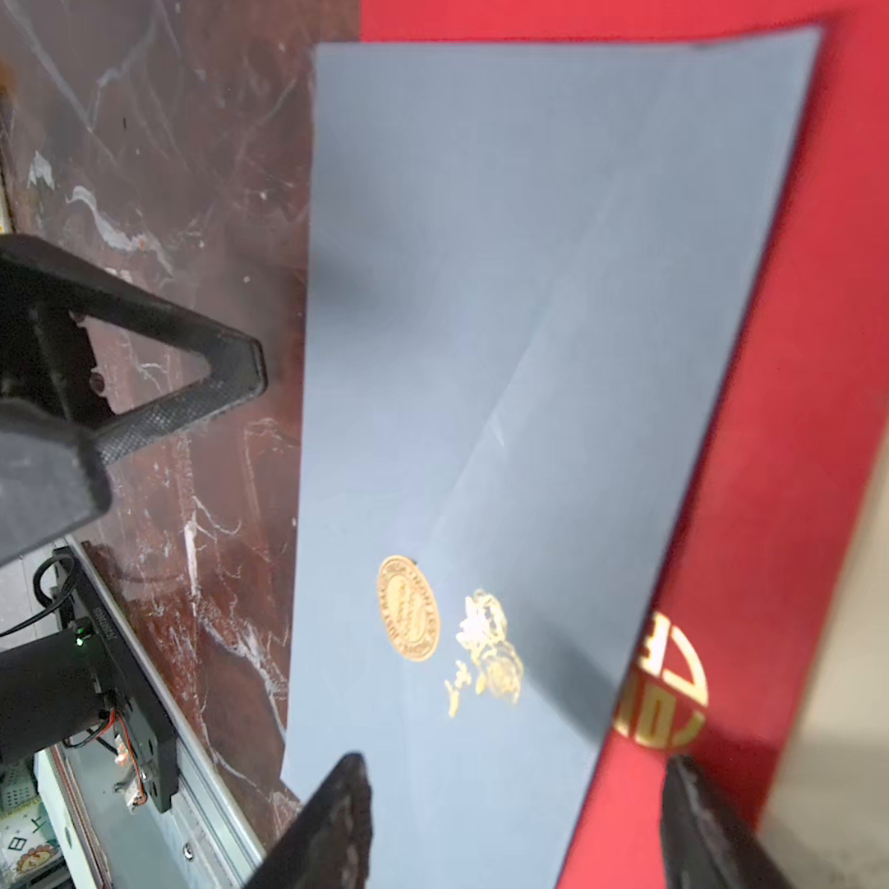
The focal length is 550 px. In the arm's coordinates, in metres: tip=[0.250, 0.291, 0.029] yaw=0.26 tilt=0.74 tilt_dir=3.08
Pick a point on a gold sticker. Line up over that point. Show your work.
Gold sticker: at (647, 718)
Spot straight below the gripper: (574, 721)
Offset right in the picture ≈ 0.015 m
Offset up in the picture ≈ 0.007 m
Picture right, in the arm's axes = (cos(yaw), sin(yaw)) = (cos(0.26), sin(0.26)) = (0.966, 0.257)
Picture up, in the arm's axes = (-sin(yaw), cos(yaw)) = (-0.257, 0.966)
Move = offset right * picture right + offset up * picture up = 0.015 * (0.966, 0.257) + 0.007 * (-0.257, 0.966) = (0.013, 0.011) m
New position = tip + move = (0.250, 0.291) + (0.013, 0.011) = (0.263, 0.302) m
Length of the move = sqrt(0.013^2 + 0.011^2) = 0.017 m
Lined up already (within 0.02 m)? 0.017 < 0.02, so yes
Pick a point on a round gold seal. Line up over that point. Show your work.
Round gold seal: at (412, 619)
Spot straight below the gripper: (574, 721)
Offset right in the picture ≈ -0.049 m
Offset up in the picture ≈ 0.002 m
Picture right, in the arm's axes = (cos(yaw), sin(yaw)) = (cos(0.26), sin(0.26)) = (0.966, 0.257)
Picture up, in the arm's axes = (-sin(yaw), cos(yaw)) = (-0.257, 0.966)
Move = offset right * picture right + offset up * picture up = -0.049 * (0.966, 0.257) + 0.002 * (-0.257, 0.966) = (-0.048, -0.011) m
New position = tip + move = (0.250, 0.291) + (-0.048, -0.011) = (0.202, 0.280) m
Length of the move = sqrt((-0.048)^2 + (-0.011)^2) = 0.049 m
Lined up already (within 0.02 m)? 0.049 >= 0.02, so no
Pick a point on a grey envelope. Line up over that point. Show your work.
Grey envelope: at (543, 191)
Spot straight below the gripper: (574, 721)
Offset right in the picture ≈ -0.010 m
Offset up in the picture ≈ 0.091 m
Picture right, in the arm's axes = (cos(yaw), sin(yaw)) = (cos(0.26), sin(0.26)) = (0.966, 0.257)
Picture up, in the arm's axes = (-sin(yaw), cos(yaw)) = (-0.257, 0.966)
Move = offset right * picture right + offset up * picture up = -0.010 * (0.966, 0.257) + 0.091 * (-0.257, 0.966) = (-0.033, 0.085) m
New position = tip + move = (0.250, 0.291) + (-0.033, 0.085) = (0.217, 0.376) m
Length of the move = sqrt((-0.033)^2 + 0.085^2) = 0.091 m
Lined up already (within 0.02 m)? 0.091 >= 0.02, so no
